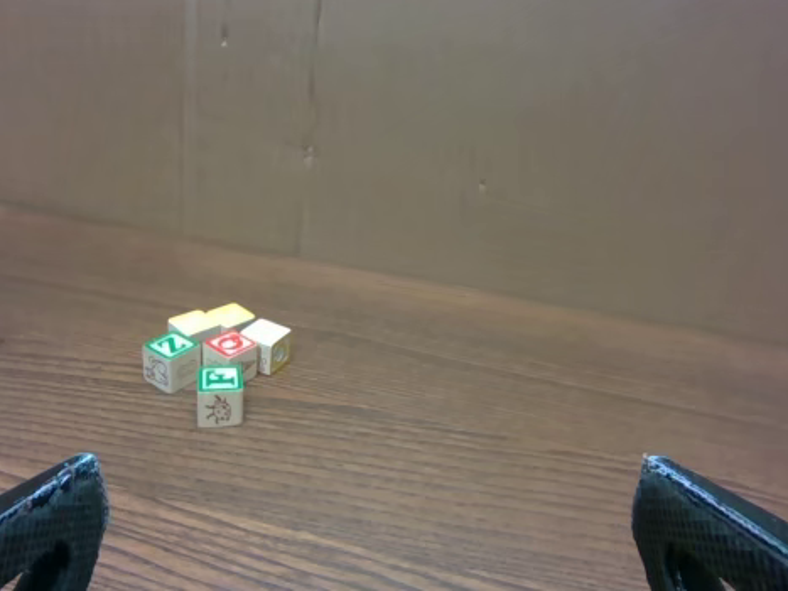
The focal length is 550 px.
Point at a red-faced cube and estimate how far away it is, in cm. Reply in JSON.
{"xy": [230, 348], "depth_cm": 41.0}
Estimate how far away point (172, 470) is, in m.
0.335
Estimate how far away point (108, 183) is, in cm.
66.8
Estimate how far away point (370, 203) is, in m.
0.618
